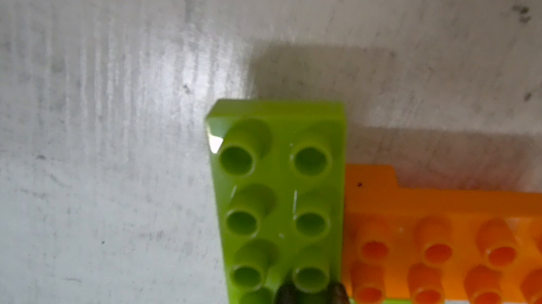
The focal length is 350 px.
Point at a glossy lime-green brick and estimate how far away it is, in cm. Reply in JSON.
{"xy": [277, 143], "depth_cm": 7.8}
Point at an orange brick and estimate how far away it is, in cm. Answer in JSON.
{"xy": [492, 249], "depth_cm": 9.0}
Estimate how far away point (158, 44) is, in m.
0.095
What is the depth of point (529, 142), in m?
0.108
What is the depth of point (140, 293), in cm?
13.6
